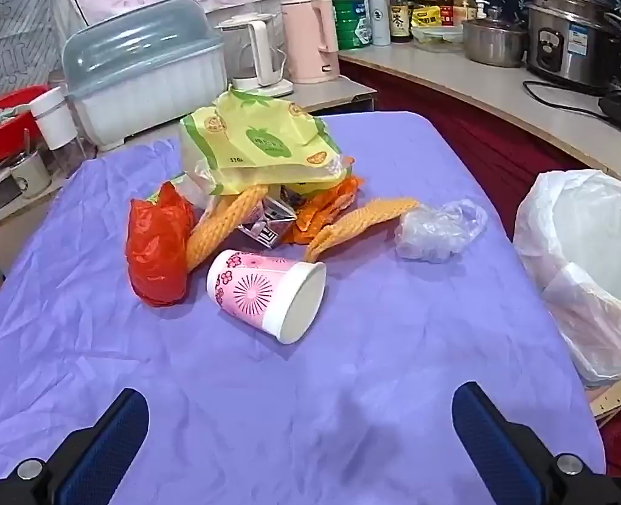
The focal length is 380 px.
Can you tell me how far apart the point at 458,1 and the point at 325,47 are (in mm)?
560

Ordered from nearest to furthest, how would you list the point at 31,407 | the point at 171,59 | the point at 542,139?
the point at 31,407 → the point at 542,139 → the point at 171,59

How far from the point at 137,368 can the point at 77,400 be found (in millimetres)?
68

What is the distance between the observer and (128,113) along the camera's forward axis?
75.7cm

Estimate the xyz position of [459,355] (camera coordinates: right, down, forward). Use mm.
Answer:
(122, 81, 279)

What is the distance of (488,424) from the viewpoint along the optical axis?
0.083m

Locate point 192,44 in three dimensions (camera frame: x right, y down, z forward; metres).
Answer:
(-0.270, -0.494, 0.751)

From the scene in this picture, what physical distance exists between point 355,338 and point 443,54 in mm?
947

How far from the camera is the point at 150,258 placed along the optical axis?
0.295 meters

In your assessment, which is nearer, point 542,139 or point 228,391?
point 228,391

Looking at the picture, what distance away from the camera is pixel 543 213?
342mm

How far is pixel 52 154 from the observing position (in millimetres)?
737

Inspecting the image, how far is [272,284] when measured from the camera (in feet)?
0.947

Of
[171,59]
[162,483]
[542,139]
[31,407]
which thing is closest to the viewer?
[162,483]

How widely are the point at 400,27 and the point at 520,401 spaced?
3.821ft

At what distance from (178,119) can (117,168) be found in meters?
0.303

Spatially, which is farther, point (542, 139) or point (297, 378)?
point (542, 139)

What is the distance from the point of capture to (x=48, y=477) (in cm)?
5.6

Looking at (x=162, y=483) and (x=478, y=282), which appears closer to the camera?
(x=162, y=483)

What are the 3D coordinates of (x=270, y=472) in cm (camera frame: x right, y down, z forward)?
(-2.7, 14.9, 22.3)

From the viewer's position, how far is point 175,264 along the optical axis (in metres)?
0.315

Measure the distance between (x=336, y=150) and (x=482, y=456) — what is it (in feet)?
1.027

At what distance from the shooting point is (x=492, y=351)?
0.278 meters
